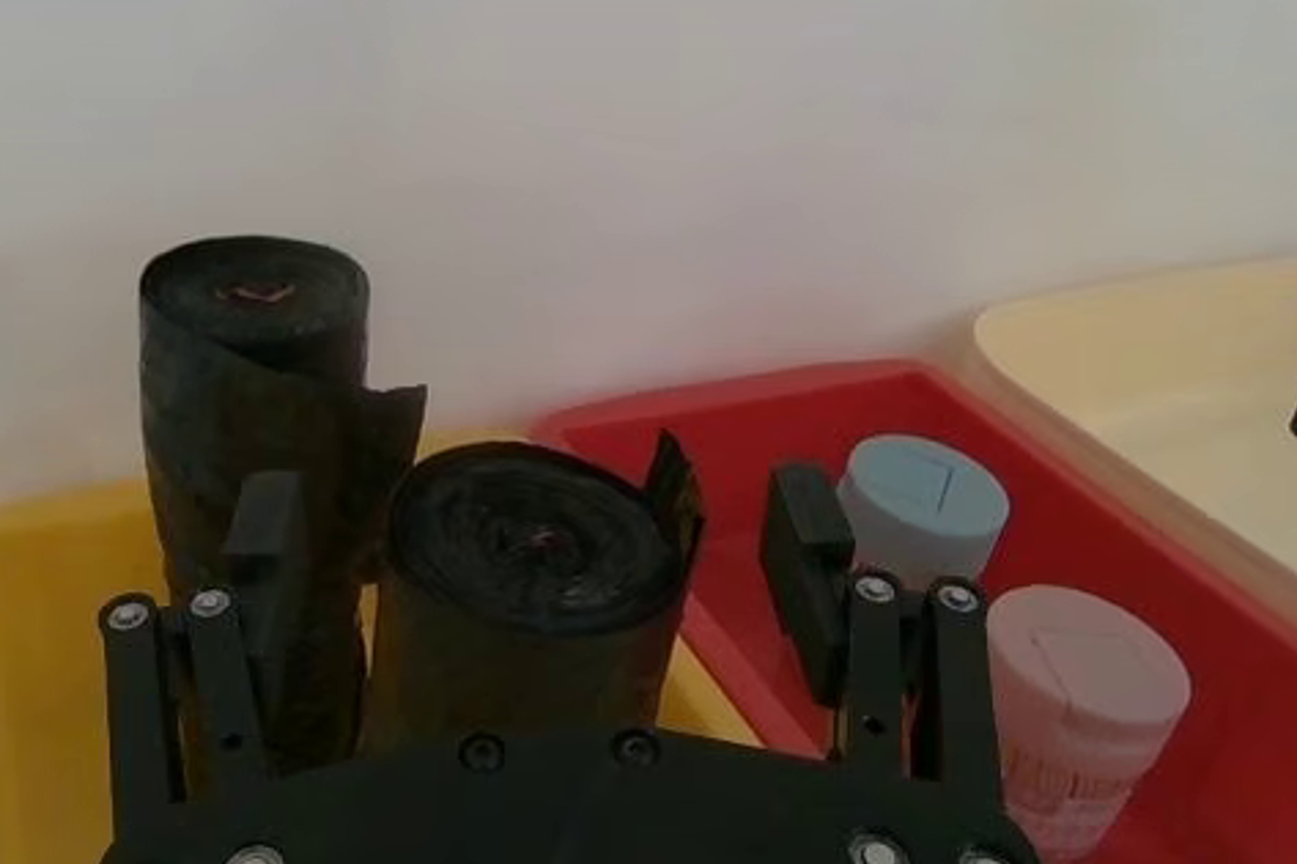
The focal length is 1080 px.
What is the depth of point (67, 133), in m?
0.281
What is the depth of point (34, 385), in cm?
31.4
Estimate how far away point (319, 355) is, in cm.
22.8
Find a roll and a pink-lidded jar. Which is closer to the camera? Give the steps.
Roll: at (533, 593), depth ≈ 15.7 cm
Pink-lidded jar: at (1092, 689), depth ≈ 27.9 cm
Comparison: 15.7 < 27.9
Closer to the camera: roll
